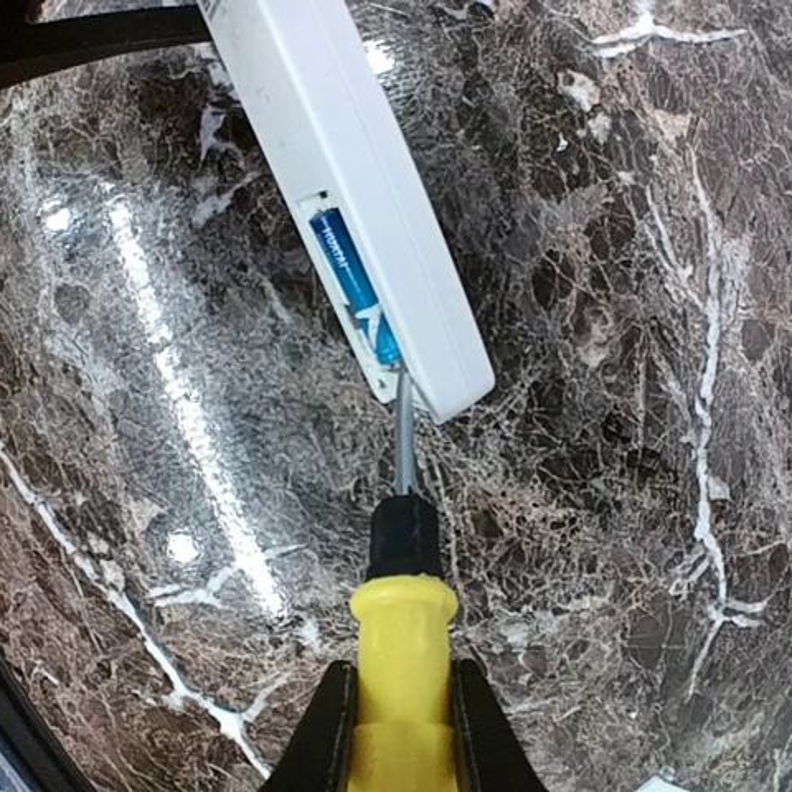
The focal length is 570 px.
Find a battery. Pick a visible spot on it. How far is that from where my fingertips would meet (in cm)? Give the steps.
Where the fingertips would meet: at (403, 684), depth ~ 9.4 cm
Battery: at (324, 226), depth ~ 13.0 cm
Ahead = object depth - fingertip depth = 13.0 - 9.4 = 3.6 cm
Right of the fingertips ~ -1.9 cm
Down from the fingertips ~ -9.3 cm
Straight-line distance = sqrt(ahead**2 + right**2 + down**2) = sqrt(3.6**2 + (-1.9)**2 + (-9.3)**2) = 10.2 cm
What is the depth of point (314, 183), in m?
0.117
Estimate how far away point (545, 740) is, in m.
0.214
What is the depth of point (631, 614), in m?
0.203
